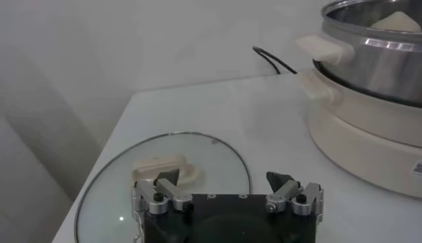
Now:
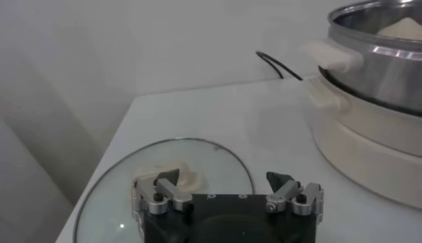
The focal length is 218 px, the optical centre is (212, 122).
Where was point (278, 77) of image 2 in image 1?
[275, 73]
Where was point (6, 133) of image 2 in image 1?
[6, 129]
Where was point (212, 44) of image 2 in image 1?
[209, 40]
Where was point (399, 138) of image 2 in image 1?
[390, 128]
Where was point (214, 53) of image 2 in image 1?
[211, 49]
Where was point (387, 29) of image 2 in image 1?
[380, 23]
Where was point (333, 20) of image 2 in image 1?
[327, 15]
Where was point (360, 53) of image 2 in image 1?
[351, 45]
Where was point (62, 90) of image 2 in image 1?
[60, 87]
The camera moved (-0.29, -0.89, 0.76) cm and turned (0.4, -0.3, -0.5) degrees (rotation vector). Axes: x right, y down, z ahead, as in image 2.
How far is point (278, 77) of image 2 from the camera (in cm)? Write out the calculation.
Match in image 1: (275, 73)
Lens distortion: small
With the camera's turn undone = (275, 73) rotated by (-0.4, 0.3, 0.5) degrees = (277, 75)
Disparity in y = 75 - 77 = -2 px, too small to triangulate
Depth ≈ 65.8 cm
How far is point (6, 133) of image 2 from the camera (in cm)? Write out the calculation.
Match in image 1: (6, 129)
Lens distortion: small
With the camera's turn undone = (6, 129) rotated by (-0.4, 0.3, 0.5) degrees = (8, 129)
Disparity in y = 129 - 133 = -4 px, too small to triangulate
Depth ≈ 52.3 cm
